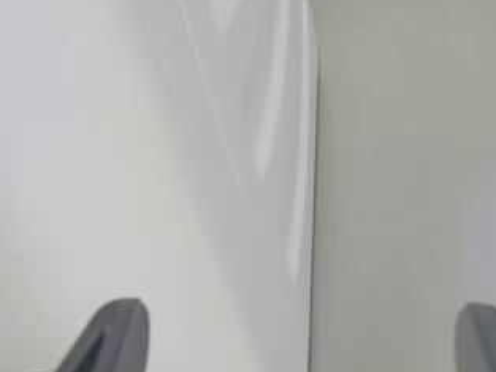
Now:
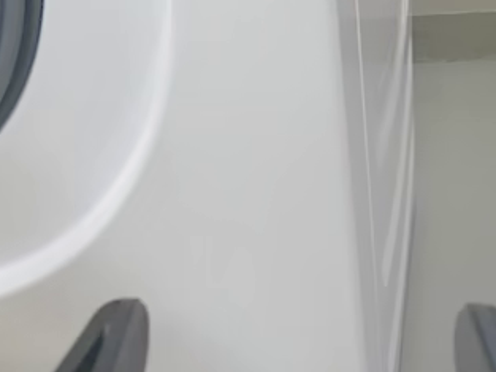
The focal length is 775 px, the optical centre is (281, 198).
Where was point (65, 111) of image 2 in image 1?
out of view
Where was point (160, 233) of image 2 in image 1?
out of view
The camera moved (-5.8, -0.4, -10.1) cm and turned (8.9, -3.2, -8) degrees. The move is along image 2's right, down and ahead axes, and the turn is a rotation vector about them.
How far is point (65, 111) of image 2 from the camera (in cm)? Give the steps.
Same point in image 1: out of view, so can't triangulate
Depth ≈ 38.5 cm
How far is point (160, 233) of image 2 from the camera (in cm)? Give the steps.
Same point in image 1: out of view, so can't triangulate
Depth ≈ 39.6 cm
